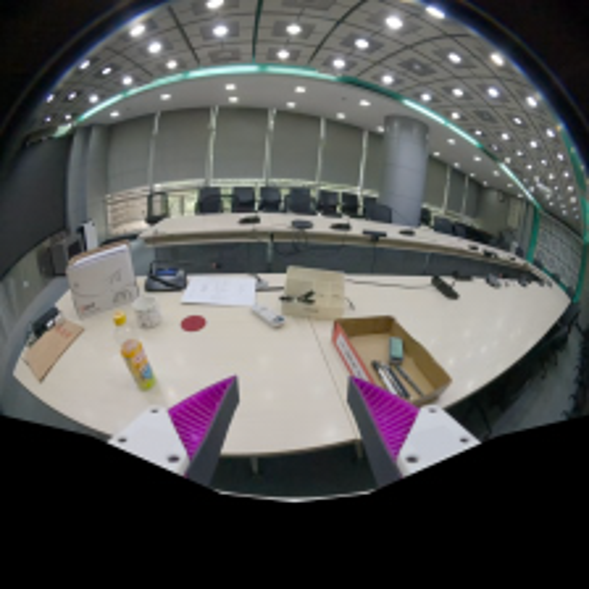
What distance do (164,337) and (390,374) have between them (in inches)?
26.99

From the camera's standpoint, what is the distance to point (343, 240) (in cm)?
217.0

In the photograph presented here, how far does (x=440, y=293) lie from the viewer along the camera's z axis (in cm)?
109.3

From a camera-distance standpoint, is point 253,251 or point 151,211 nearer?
point 253,251

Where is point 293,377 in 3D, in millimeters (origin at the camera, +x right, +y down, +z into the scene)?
(-4, 215, 565)

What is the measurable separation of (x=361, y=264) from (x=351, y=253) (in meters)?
0.18

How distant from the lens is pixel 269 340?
0.69 metres

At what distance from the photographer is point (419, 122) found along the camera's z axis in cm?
309.6

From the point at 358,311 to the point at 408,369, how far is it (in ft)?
1.09

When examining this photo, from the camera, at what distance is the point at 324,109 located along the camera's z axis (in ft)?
12.63

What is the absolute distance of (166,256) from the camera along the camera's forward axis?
6.628ft

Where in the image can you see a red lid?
(190, 324)

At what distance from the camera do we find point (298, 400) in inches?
19.64

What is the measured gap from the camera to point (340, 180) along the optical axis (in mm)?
5591

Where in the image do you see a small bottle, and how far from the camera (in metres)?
(138,364), 0.414 metres

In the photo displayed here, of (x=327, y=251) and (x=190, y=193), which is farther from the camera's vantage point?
(x=190, y=193)

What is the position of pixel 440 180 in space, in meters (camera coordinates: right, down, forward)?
(5.169, -4.036, 6.156)

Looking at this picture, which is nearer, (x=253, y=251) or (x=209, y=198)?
(x=253, y=251)

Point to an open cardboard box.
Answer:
(372, 345)

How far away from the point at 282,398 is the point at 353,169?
253.21 inches

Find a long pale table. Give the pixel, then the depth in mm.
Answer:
[290, 369], 589 mm
